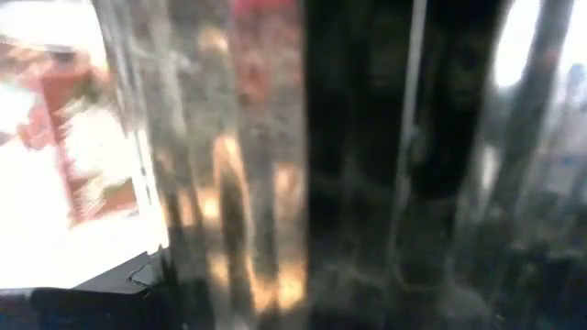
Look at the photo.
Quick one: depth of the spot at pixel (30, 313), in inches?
1.4 in or so.
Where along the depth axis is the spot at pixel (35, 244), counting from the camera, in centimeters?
12.7 cm or so.
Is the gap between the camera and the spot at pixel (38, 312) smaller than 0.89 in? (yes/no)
no
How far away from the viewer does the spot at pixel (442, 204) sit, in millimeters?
That's 44 mm.
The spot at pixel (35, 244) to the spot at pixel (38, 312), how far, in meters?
approx 0.122 m
